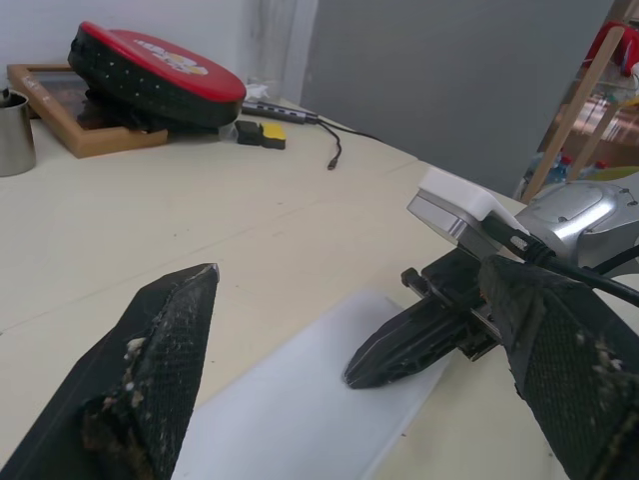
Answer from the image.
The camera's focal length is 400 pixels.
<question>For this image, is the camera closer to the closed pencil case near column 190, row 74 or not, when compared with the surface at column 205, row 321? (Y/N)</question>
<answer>N</answer>
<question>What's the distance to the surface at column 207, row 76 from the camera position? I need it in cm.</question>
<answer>The depth is 54.8 centimeters.</answer>
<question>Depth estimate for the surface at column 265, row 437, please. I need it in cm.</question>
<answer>22.6 centimeters or so.</answer>
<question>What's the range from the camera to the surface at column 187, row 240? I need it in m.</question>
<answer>It's about 0.371 meters away.</answer>
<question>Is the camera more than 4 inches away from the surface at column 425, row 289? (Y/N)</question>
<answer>Y</answer>
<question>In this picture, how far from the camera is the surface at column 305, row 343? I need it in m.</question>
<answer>Around 0.284 meters.</answer>
